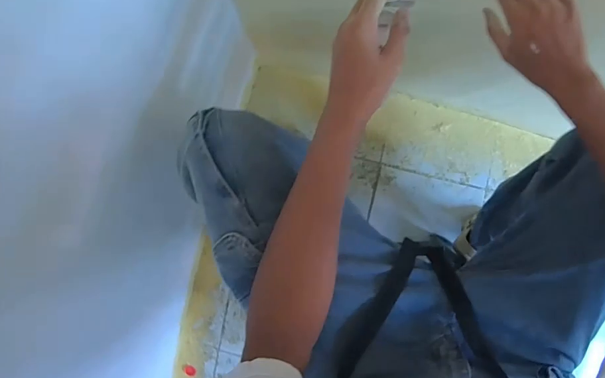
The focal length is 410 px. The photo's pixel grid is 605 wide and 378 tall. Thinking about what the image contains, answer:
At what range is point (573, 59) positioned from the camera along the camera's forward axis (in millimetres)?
327

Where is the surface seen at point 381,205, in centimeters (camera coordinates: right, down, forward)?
(20.3, 4.3, 103.3)

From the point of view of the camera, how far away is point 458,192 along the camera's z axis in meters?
1.005

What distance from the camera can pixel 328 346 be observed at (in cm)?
44.8

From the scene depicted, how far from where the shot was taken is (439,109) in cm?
102.2

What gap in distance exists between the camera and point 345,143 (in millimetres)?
396

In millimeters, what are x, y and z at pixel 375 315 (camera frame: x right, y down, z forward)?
(81, 147, 451)

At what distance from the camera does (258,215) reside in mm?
441

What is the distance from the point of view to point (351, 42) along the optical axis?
1.271ft

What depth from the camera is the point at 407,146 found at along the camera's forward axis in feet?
3.366

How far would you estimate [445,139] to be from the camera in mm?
1017

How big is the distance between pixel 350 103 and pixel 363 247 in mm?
179

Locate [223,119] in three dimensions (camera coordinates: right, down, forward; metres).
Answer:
(-0.094, -0.080, 0.468)

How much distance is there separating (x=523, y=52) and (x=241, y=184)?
0.335 meters

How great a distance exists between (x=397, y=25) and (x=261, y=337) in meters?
0.352
